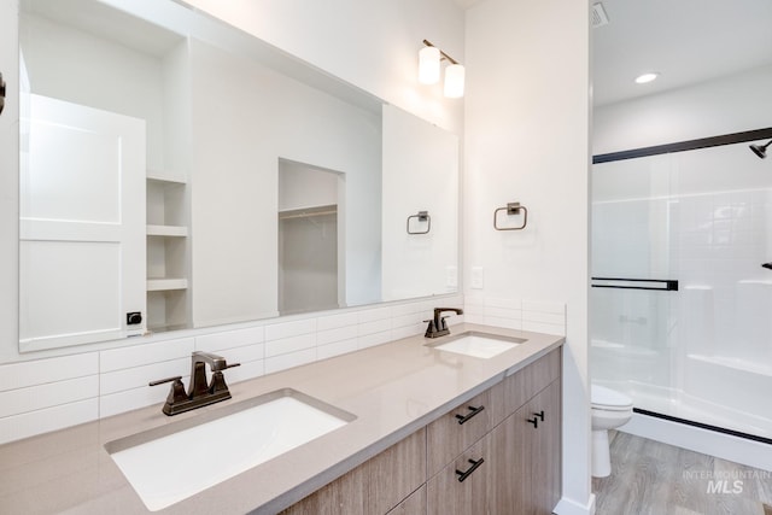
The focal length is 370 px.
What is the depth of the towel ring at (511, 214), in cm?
191.2
